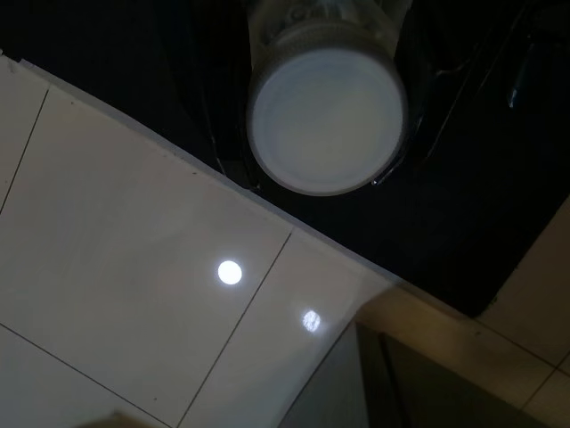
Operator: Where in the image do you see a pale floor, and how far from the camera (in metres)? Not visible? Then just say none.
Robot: (117,268), 0.834 m
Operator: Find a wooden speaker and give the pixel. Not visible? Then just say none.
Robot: none
